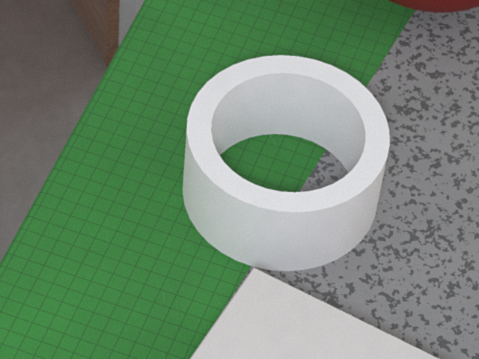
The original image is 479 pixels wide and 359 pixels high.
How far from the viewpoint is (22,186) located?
2.033 meters

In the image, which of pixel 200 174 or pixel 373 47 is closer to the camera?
pixel 200 174

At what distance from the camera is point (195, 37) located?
1029mm

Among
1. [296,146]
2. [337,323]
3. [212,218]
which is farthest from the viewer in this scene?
[296,146]

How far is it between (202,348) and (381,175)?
0.136 metres

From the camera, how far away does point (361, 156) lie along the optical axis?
36.29 inches

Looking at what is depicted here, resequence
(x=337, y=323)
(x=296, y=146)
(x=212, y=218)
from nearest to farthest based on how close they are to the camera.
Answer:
(x=337, y=323), (x=212, y=218), (x=296, y=146)

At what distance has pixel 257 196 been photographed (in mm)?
902

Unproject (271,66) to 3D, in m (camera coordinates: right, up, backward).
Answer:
(0.016, 0.057, -0.954)

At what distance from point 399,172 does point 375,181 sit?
65 millimetres

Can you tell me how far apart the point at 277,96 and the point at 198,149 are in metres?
0.068

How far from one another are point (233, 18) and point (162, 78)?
60 mm

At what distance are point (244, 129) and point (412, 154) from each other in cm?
8.9

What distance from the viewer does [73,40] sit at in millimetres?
2168

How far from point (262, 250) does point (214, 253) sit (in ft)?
0.094

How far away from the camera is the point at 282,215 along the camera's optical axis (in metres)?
0.900

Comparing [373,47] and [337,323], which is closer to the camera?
[337,323]

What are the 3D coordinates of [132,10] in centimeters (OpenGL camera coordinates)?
(-12.5, 19.6, -220.3)

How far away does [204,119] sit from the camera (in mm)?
930

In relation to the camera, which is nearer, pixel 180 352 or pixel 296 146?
pixel 180 352

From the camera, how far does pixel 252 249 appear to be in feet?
3.036

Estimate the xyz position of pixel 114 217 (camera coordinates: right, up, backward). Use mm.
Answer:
(-63, -19, -950)

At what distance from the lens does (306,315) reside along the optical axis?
869mm
